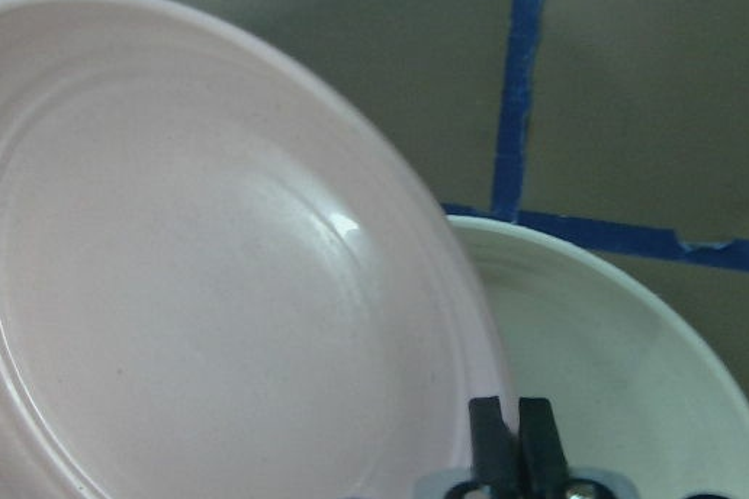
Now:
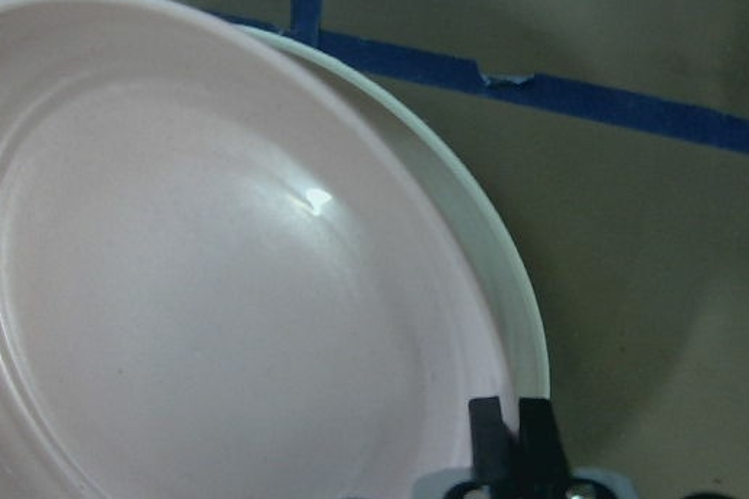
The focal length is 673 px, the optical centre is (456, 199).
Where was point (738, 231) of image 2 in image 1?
out of view
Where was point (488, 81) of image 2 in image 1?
[687, 248]
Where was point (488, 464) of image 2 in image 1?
on the gripper
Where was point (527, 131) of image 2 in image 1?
[728, 291]
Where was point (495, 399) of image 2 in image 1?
on the gripper
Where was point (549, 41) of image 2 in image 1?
[746, 210]
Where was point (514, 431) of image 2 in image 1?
on the gripper
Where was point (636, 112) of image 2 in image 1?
out of view
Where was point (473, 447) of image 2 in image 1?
on the gripper
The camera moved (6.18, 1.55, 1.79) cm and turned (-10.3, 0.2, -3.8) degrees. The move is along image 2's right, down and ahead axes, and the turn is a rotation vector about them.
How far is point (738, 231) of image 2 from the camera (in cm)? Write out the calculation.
Match in image 1: out of view, so can't triangulate
Depth by eye: about 18.3 cm
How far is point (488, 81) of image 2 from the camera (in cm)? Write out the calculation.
Match in image 1: (687, 248)
Lens distortion: small
Without the rotation = (687, 248) rotated by (10.3, -0.2, 3.8) degrees = (685, 142)
Disparity in x = 685 - 488 = 197 px
Pixels from centre = 685 - 456 = 229 px
Depth = (focal length * move right - pixels from centre * move ahead) / disparity = (673 * 6.18 - 229 * 1.79) / 197 = (4159.14 - 409.91) / 197 = 3749.23 / 197 = 19.0 cm
